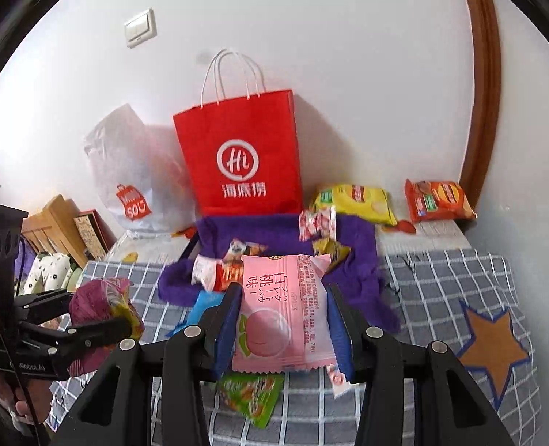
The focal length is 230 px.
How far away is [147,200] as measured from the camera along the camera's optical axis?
446 mm

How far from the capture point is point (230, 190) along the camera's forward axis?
463 millimetres

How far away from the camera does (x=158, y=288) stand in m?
0.35

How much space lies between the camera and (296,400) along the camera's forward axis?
0.20 meters

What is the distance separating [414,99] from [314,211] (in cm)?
35.2

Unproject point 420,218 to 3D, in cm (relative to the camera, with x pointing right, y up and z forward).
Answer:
(33.0, 1.4, 43.3)

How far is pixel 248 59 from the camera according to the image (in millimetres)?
375

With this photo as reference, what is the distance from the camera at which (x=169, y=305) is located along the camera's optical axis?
34.0 centimetres

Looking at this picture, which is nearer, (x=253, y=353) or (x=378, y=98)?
(x=253, y=353)

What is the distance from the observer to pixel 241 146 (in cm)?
40.1

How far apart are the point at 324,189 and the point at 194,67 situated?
40.8cm

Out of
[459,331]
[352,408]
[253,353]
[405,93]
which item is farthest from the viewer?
[405,93]

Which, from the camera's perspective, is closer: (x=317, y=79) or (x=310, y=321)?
(x=310, y=321)

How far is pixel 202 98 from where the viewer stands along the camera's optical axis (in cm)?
43.1

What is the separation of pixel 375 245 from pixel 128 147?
20.33 inches

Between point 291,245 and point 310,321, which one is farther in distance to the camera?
point 291,245

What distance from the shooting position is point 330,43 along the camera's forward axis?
13.22 inches

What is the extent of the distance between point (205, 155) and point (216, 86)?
163 millimetres

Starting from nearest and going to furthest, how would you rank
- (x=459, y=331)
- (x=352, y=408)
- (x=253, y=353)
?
(x=253, y=353)
(x=352, y=408)
(x=459, y=331)

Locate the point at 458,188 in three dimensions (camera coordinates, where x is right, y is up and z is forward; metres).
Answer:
(0.464, 0.094, 0.426)

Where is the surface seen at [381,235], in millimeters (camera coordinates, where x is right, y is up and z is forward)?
(217, -24, 421)

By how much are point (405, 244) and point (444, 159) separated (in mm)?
284

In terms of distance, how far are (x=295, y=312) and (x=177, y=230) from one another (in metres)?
0.49
